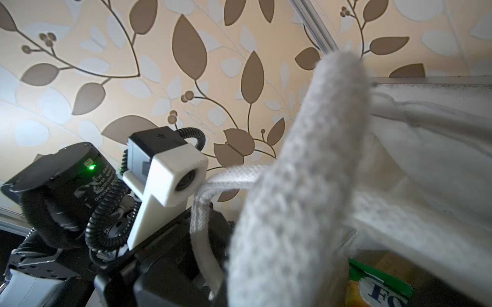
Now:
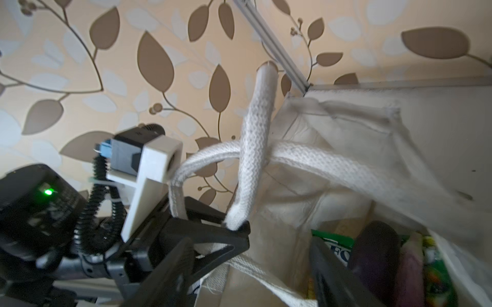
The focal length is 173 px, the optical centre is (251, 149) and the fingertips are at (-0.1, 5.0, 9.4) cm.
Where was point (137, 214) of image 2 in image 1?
[142, 229]
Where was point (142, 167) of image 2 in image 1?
[148, 181]
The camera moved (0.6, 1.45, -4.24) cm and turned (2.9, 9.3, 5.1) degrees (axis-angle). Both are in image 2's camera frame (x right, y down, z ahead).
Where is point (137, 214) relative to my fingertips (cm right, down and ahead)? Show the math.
In image 1: (142, 229)
Lens distortion: small
With the camera's turn undone = (142, 229) rotated by (-2.9, -9.3, -5.1) degrees = (103, 263)
Shift in y = 263 - 214 = 49 px
Pixels from centre = 263 - 149 = 114 px
Depth = (focal length * move down - pixels from centre * move ahead) / shift = (173 * 1.45 - 114 * (-4.24)) / 49 = (250.85 - (-483.36)) / 49 = 734.21 / 49 = 15.0 cm
Right of the camera ≈ -10.0 cm
Down from the camera ≈ 5.3 cm
Offset = (right, down, depth) - fingertips = (-10.0, 5.3, 15.0) - (-0.1, 5.0, 9.4) = (-9.9, 0.3, 5.6) cm
Between the fingers? no
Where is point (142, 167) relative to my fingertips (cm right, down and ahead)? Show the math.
In image 1: (148, 181)
Lens distortion: small
With the camera's turn undone = (148, 181) rotated by (-2.9, -9.3, -5.1) degrees = (108, 206)
Shift in y = 206 - 167 = 39 px
Pixels from centre = 206 - 149 = 57 px
Depth = (focal length * move down - pixels from centre * move ahead) / shift = (173 * 1.45 - 57 * (-4.24)) / 39 = (250.85 - (-241.68)) / 39 = 492.53 / 39 = 12.6 cm
Right of the camera ≈ -8.1 cm
Down from the camera ≈ 1.2 cm
Offset = (right, down, depth) - fingertips = (-8.1, 1.2, 12.6) - (-0.1, 5.0, 9.4) = (-8.0, -3.8, 3.2) cm
Between the fingers? no
